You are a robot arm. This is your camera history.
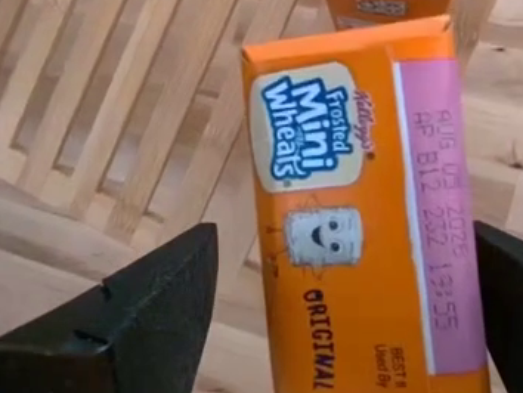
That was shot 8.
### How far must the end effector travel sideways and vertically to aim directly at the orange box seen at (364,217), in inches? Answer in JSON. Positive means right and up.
{"right_in": 0.0, "up_in": 0.6}

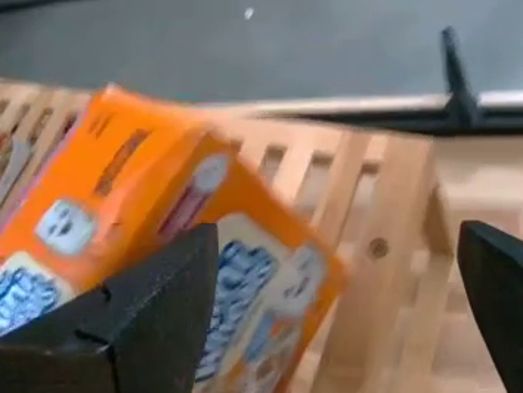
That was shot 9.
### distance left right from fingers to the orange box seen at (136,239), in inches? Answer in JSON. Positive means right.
{"right_in": -1.8}

